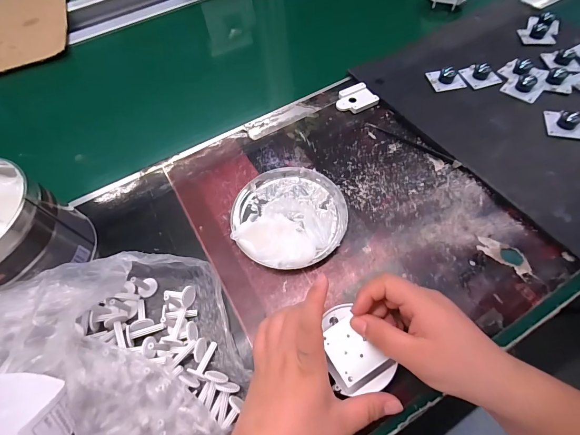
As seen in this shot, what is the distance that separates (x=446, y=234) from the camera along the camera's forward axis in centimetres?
32.6

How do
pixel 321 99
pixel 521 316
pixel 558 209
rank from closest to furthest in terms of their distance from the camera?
pixel 521 316 < pixel 558 209 < pixel 321 99

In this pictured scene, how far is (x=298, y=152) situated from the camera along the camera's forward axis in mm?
401

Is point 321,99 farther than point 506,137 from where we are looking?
Yes

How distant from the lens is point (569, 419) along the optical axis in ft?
0.675

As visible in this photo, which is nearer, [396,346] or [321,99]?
[396,346]

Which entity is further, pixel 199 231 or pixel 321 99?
pixel 321 99

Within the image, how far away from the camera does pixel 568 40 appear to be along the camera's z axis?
1.552 feet

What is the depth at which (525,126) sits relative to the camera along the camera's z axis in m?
0.387

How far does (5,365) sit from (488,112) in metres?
0.556

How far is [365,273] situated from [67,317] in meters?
0.263

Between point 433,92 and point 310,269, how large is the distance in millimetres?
320

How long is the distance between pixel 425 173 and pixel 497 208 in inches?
3.37

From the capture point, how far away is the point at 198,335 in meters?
0.293

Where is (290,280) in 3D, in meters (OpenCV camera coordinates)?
(0.000, 0.066, 0.315)

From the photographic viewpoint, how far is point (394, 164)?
1.250 feet

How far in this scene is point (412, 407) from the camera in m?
0.254

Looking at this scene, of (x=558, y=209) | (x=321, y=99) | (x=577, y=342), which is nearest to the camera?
(x=558, y=209)

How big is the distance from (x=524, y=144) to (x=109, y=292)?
0.489 metres

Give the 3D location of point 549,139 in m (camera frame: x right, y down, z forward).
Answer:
(0.321, -0.096, 0.375)

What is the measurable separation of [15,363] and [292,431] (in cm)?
19.8

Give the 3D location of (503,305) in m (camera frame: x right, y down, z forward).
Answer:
(0.202, 0.083, 0.286)

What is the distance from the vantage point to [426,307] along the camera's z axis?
214 millimetres
